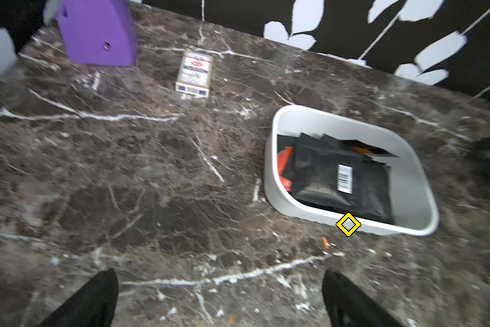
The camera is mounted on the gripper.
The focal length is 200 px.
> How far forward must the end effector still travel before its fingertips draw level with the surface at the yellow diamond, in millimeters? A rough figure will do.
I'd say 150 millimeters.
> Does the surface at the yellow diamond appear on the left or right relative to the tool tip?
My answer: right.
